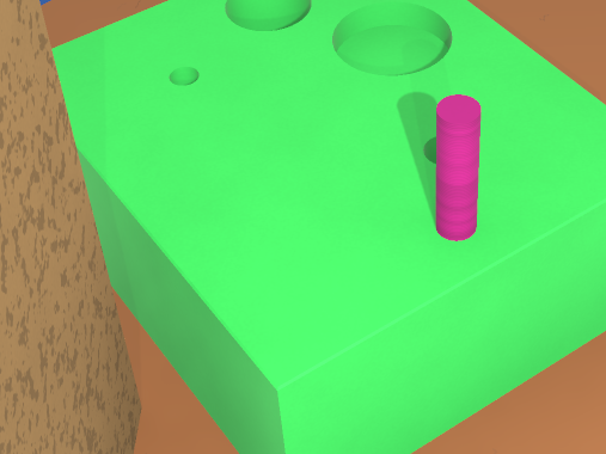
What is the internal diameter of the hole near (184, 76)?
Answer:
~0.8 cm
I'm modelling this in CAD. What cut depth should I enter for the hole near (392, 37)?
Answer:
~0.8 cm
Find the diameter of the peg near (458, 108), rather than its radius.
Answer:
~0.9 cm
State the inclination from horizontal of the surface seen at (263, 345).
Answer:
~0 deg
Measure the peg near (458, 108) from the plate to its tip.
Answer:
~3.5 cm
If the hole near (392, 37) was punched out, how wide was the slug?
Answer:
~3.1 cm
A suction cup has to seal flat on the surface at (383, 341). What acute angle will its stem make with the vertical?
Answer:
~90 deg
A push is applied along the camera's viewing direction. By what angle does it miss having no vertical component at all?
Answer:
~46 deg
